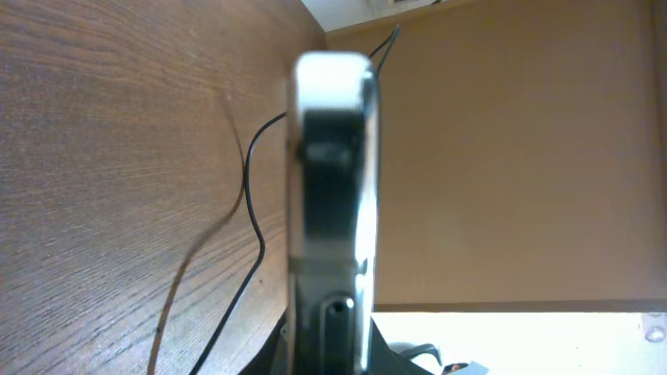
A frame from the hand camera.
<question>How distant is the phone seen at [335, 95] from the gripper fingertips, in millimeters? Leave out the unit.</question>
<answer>62</answer>
